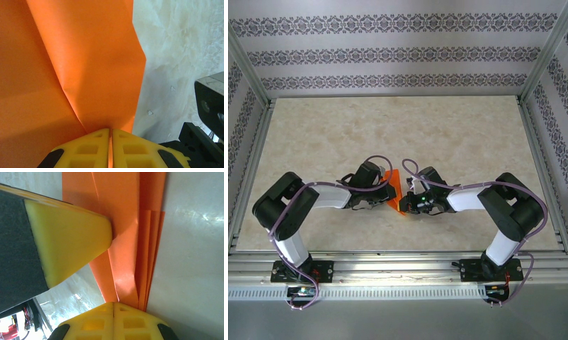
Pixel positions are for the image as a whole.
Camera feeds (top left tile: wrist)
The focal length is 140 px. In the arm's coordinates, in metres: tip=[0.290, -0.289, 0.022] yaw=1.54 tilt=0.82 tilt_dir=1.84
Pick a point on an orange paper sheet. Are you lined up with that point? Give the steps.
Orange paper sheet: at (87, 63)
Going straight down, the gripper lands at: (103, 131)
Gap right in the image ≈ -0.016 m
Gap up in the image ≈ 0.050 m
Image right, in the arm's axes = (cos(yaw), sin(yaw)) = (cos(1.54), sin(1.54)) = (0.031, 1.000)
Image up, in the arm's axes = (-sin(yaw), cos(yaw)) = (-1.000, 0.031)
Move = gap right * image right + gap up * image up = -0.016 * (0.031, 1.000) + 0.050 * (-1.000, 0.031) = (-0.050, -0.014) m
Target = tip + move = (0.290, -0.289) + (-0.050, -0.014) = (0.240, -0.303) m
Length of the move = sqrt((-0.050)^2 + (-0.014)^2) = 0.052 m
Lined up (within 0.02 m)? 0.052 >= 0.02, so no
